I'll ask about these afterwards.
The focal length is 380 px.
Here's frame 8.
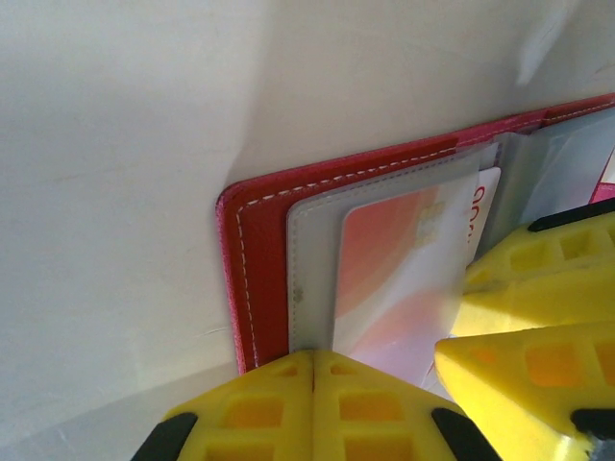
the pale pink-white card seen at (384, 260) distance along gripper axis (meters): 0.009
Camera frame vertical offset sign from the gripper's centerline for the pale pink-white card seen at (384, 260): up
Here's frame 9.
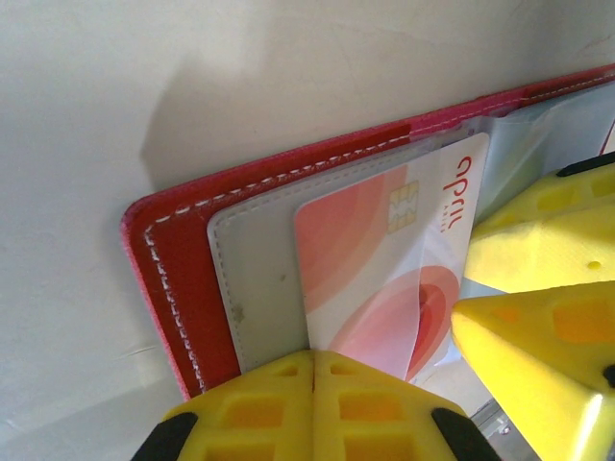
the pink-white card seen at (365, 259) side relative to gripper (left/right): right
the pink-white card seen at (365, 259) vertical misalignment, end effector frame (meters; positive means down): -0.028
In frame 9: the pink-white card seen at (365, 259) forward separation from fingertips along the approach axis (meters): 0.006
